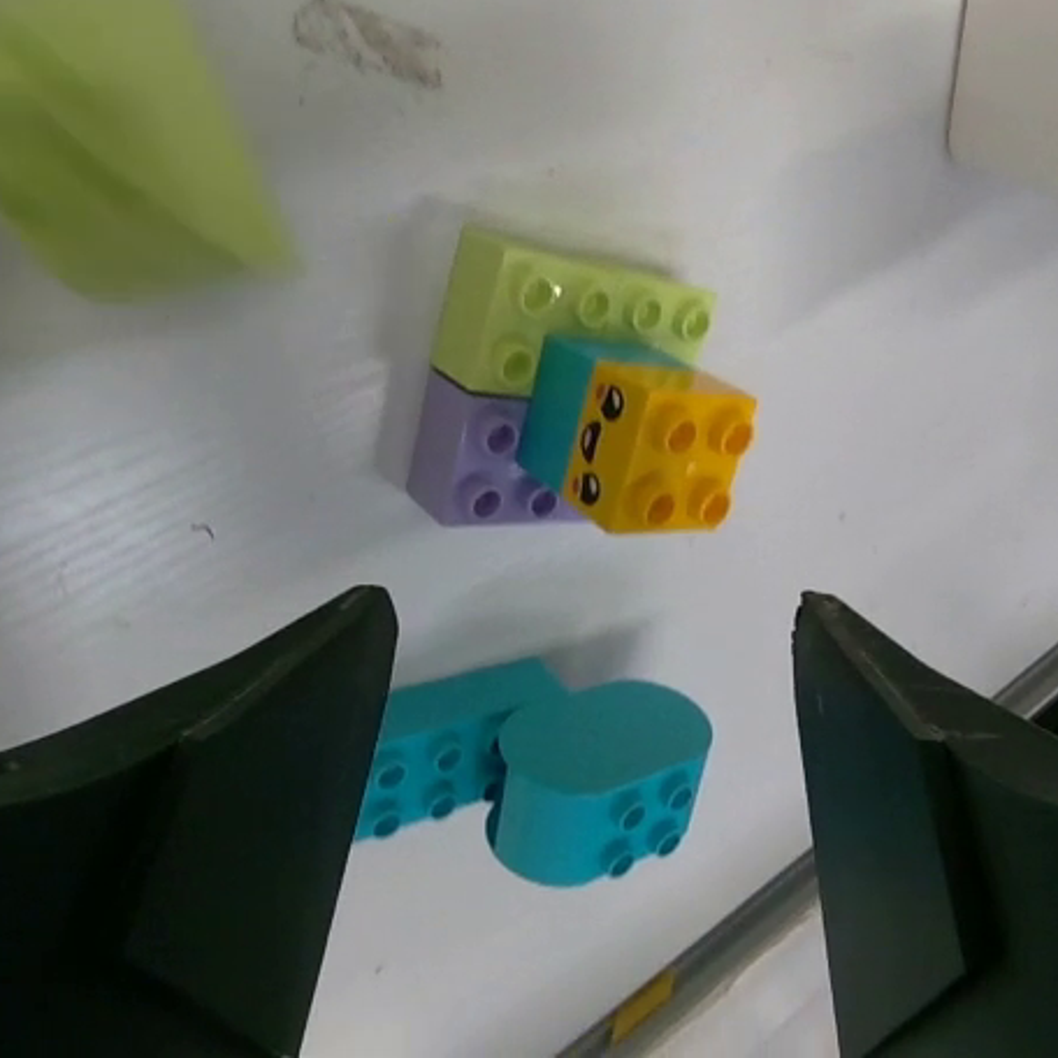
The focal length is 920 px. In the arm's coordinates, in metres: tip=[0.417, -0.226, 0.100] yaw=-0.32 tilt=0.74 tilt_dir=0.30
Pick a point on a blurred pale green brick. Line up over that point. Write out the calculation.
Blurred pale green brick: at (93, 131)
Spot straight below the gripper: (370, 443)
Gap right in the image ≈ -0.043 m
Gap up in the image ≈ 0.069 m
Image right, in the arm's axes = (cos(yaw), sin(yaw)) = (cos(-0.32), sin(-0.32)) = (0.949, -0.315)
Image up, in the arm's axes = (-sin(yaw), cos(yaw)) = (0.315, 0.949)
Move = gap right * image right + gap up * image up = -0.043 * (0.949, -0.315) + 0.069 * (0.315, 0.949) = (-0.019, 0.079) m
New position = tip + move = (0.417, -0.226) + (-0.019, 0.079) = (0.398, -0.147) m
Length of the move = sqrt((-0.019)^2 + 0.079^2) = 0.081 m
Lined up to begin with (within 0.02 m)? 0.081 >= 0.02, so no
